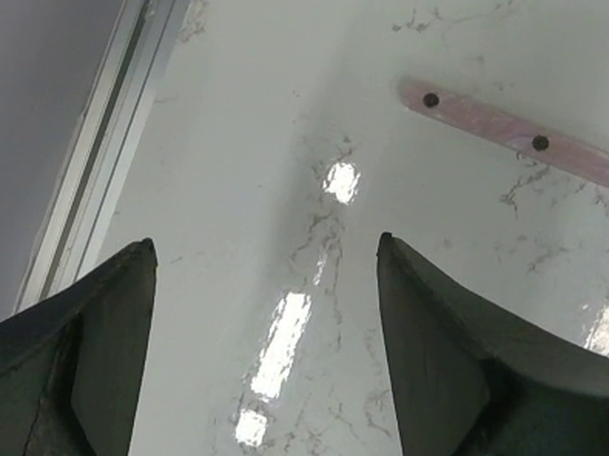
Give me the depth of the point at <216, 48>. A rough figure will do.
Approximately 26 centimeters
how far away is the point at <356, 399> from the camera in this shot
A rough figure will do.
Approximately 27 centimeters
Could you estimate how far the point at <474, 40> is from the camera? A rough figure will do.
Approximately 25 centimeters
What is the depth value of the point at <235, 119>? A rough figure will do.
Approximately 26 centimeters
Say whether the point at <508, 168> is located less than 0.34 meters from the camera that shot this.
Yes
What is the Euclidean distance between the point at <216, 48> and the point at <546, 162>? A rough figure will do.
Approximately 15 centimeters
